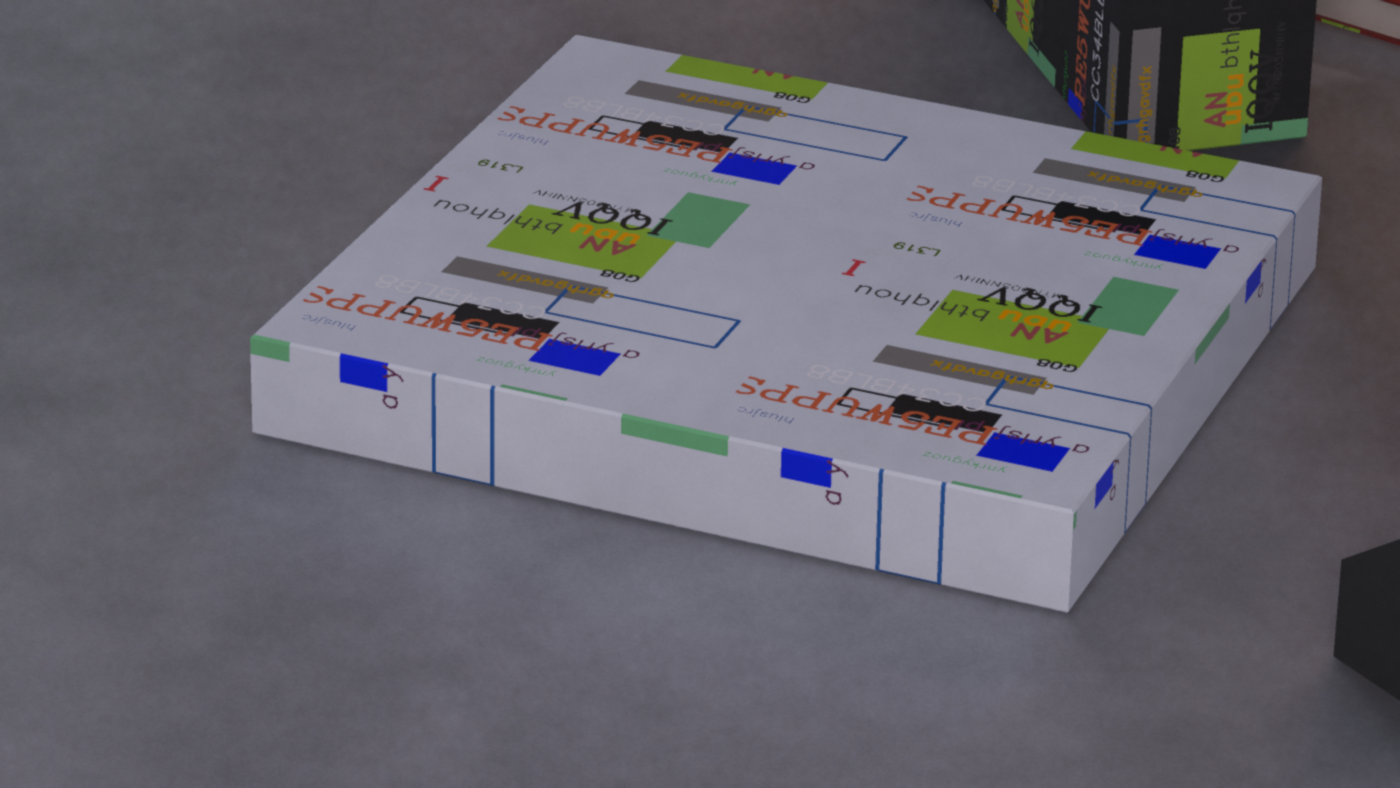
Prompt: If I'm looking through this camera, how far away is the spot at (x=199, y=269)?
Response: Approximately 1.47 m

Prompt: Quick one: depth of the box at (x=798, y=317)?
Response: Approximately 1.39 m

Prompt: I'd like the distance from the camera to the spot at (x=583, y=186).
Response: Approximately 1.46 m

